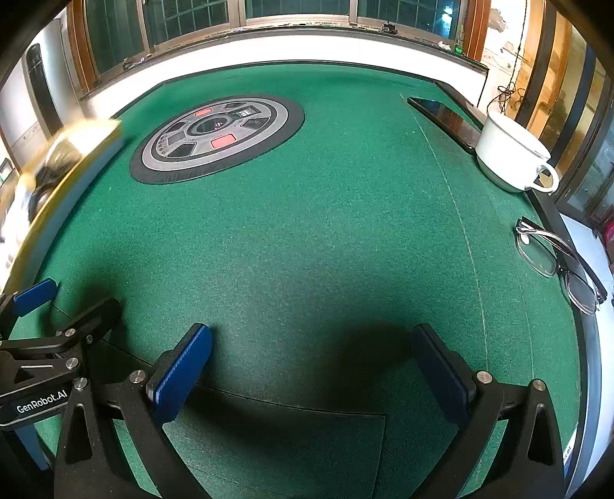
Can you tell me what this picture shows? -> A green-covered surface seen past black and blue gripper fingers, with a white mug, a dark phone, a pair of glasses and a picture of a wheel on it, and windows behind.
Which of the dark phone near <445, 115> or the spot at pixel <132, 225> is the shorter distance from the camera? -> The spot at pixel <132, 225> is nearer the lens.
What's the camera depth reading for the spot at pixel <258, 327> (centimeters)? -> It's roughly 11.6 centimeters from the lens.
Check whether the distance from the camera to the spot at pixel <136, 323> exceeds 6 centimeters. Yes or no? -> Yes.
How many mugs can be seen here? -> There is one mug.
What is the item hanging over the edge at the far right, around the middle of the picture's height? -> A pair of glasses
What's the distance from my viewpoint to the spot at pixel <349, 104> (centimeters)? -> The spot at pixel <349, 104> sits about 27.0 centimeters away.
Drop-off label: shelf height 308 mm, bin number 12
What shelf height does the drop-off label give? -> The label gives a shelf height of 308 mm.
